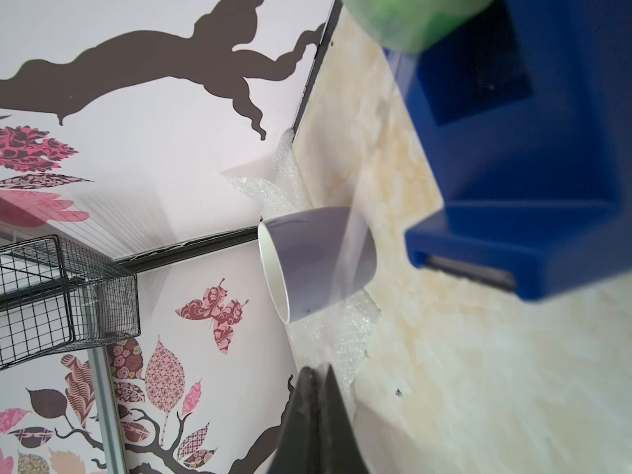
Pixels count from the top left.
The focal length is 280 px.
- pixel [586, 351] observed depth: 11.6 cm
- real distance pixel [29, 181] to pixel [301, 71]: 37.6 cm
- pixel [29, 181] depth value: 36.0 cm
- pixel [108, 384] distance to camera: 66.1 cm
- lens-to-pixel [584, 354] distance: 11.7 cm
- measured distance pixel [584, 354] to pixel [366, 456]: 36.7 cm
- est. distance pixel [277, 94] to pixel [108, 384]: 72.3 cm
